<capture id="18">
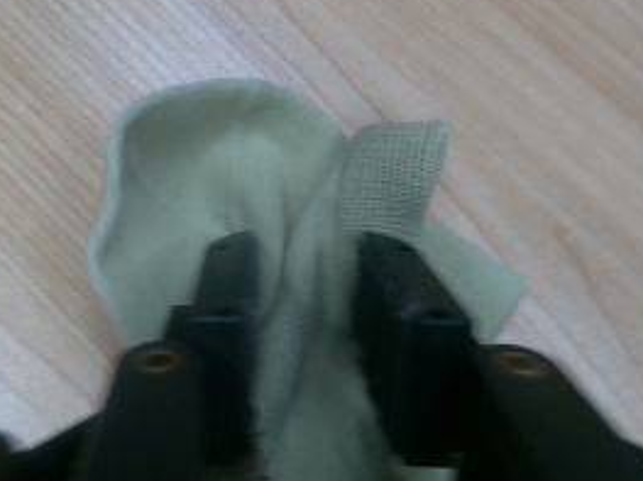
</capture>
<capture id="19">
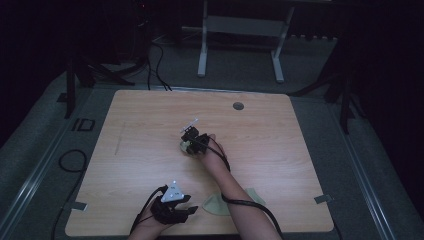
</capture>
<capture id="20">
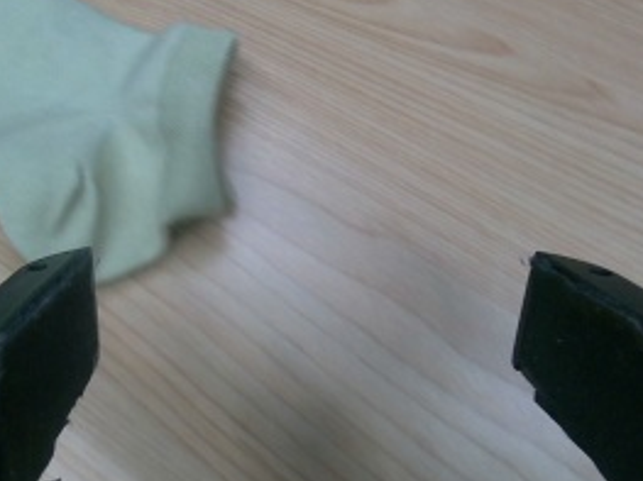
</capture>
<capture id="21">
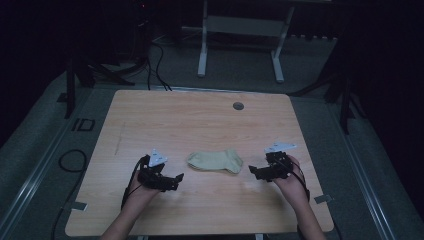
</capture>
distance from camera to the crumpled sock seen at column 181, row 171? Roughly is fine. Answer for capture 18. 96 mm
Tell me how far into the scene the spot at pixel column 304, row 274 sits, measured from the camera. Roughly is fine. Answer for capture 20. 160 mm
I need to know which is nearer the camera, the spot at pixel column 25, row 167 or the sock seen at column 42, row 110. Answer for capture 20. The spot at pixel column 25, row 167
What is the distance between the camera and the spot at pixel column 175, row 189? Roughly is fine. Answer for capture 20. 151 mm
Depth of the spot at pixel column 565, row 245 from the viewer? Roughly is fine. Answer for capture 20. 174 mm
